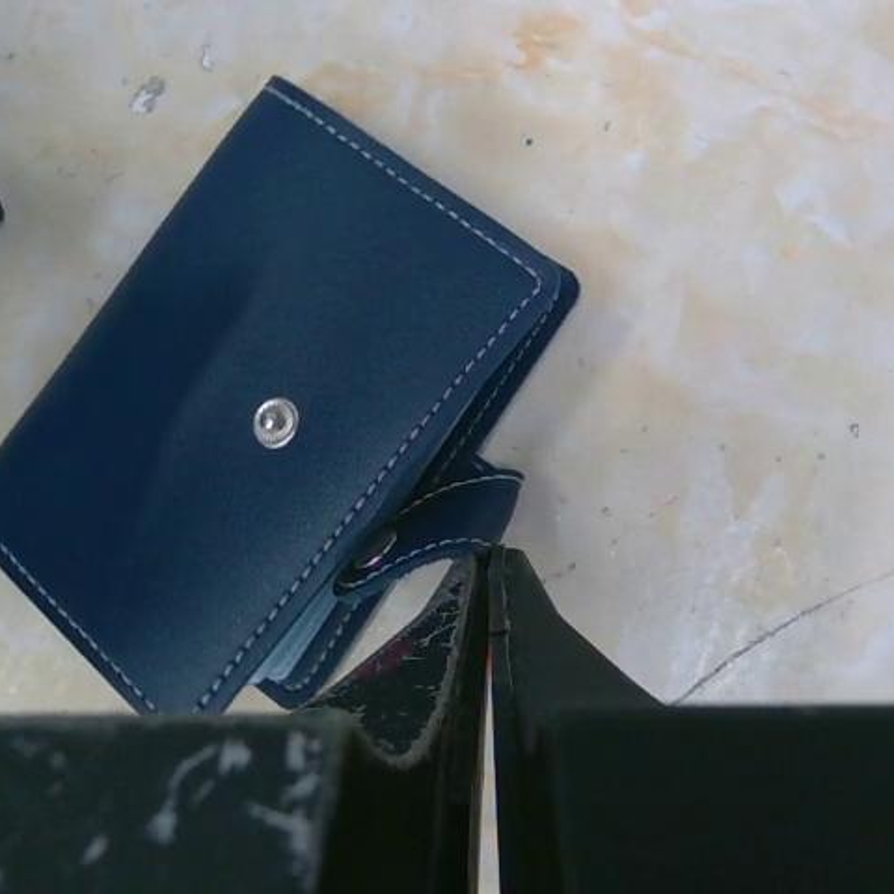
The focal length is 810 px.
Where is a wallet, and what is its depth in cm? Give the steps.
Location: (233, 474)
Edges: (110, 682), (462, 201)
Size in pixels = √((462 − 110)² + (682 − 201)²) = 596 px
True size ≈ 10.7 cm
Depth = focal length × true size ÷ size in pixels = 810 × 10.7 ÷ 596 = 14.5 cm
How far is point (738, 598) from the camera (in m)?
0.165
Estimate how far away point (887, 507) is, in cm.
16.5
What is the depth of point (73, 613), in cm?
14.4
